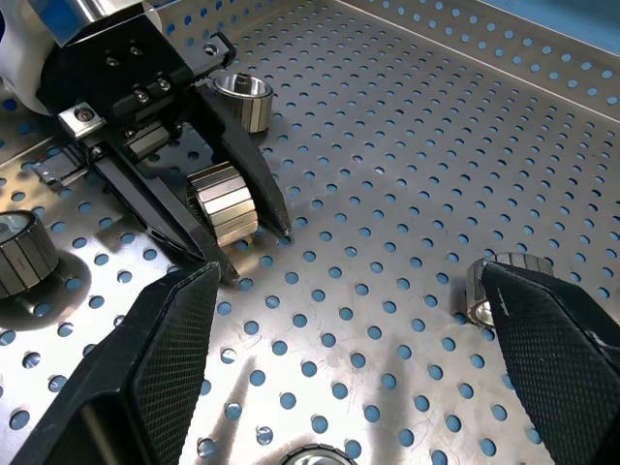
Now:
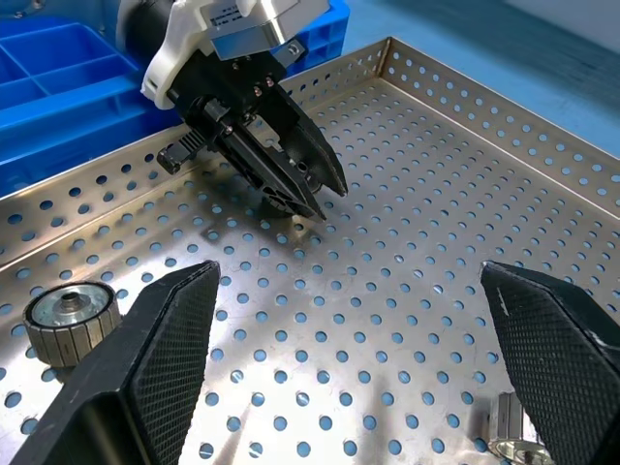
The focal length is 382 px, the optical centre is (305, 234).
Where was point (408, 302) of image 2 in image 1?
[372, 198]
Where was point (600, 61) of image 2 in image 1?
out of view
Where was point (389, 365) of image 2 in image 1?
[360, 258]
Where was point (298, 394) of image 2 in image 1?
[269, 297]
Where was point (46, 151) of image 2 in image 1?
out of view
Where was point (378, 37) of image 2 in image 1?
out of view
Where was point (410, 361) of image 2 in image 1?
[380, 252]
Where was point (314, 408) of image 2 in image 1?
[287, 308]
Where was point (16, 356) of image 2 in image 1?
out of view
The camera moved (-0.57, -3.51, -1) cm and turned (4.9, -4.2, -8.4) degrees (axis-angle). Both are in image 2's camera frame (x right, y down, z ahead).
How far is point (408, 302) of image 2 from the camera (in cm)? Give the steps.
Same point in image 1: (372, 198)
Lens distortion: small
Without the rotation = (372, 198) rotated by (-4.9, 4.2, 8.4) degrees = (403, 243)
Parallax in y = 243 − 302 = -59 px
Pixels from centre = 243 − 234 = 9 px
Depth = (focal length × move down − pixels from centre × move ahead) ÷ parallax = (382 × (-3.51) − 9 × (-1)) ÷ (-59) = (-1340.82 − (-9)) ÷ (-59) = -1331.82 ÷ (-59) = 22.6 cm
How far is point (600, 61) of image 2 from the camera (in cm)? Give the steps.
Same point in image 1: out of view, so can't triangulate
Estimated depth ≈ 46.8 cm
